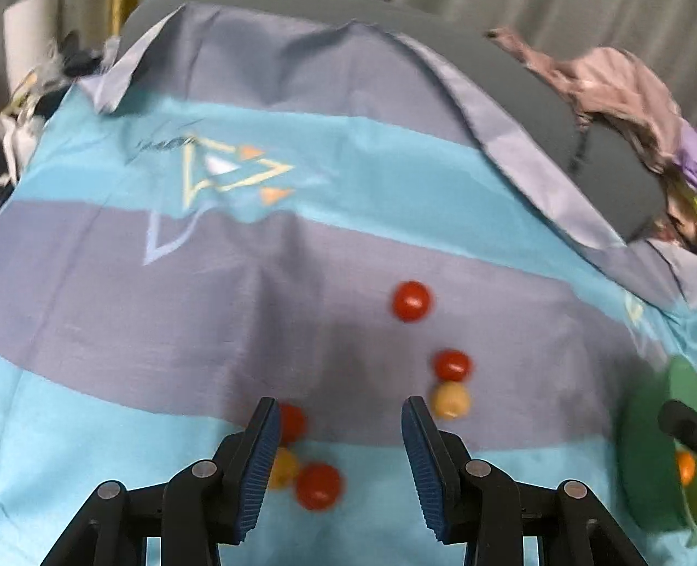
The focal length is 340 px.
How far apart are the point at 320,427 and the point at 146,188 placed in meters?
0.264

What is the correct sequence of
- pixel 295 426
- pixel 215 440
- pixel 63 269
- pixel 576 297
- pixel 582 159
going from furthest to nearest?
pixel 582 159 > pixel 576 297 > pixel 63 269 > pixel 295 426 > pixel 215 440

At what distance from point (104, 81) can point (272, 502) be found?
499 mm

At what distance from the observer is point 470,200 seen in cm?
39.4

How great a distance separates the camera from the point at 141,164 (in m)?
0.288

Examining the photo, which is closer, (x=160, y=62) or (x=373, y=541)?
(x=373, y=541)

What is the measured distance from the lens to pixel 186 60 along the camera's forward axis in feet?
1.153

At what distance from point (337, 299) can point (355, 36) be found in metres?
0.348

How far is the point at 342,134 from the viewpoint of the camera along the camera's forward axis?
0.408m

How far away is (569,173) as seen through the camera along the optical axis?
18.46 inches

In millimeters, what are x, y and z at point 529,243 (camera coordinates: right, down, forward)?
(224, -54, 375)

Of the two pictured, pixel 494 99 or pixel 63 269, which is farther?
pixel 494 99

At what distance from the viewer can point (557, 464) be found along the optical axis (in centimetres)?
20.0

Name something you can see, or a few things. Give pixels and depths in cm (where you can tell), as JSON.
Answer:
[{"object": "red fruit", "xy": [291, 423], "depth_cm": 17.7}, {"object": "yellow fruit", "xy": [451, 400], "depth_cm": 20.5}, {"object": "grey cushion", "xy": [605, 162], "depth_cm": 43.7}, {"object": "green bowl", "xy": [649, 452]}]

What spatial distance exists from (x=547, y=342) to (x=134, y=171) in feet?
1.409

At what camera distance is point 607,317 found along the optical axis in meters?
0.330

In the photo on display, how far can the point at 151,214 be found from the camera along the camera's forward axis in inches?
10.10

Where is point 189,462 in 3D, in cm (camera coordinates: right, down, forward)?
(-8.2, 9.0, 14.0)
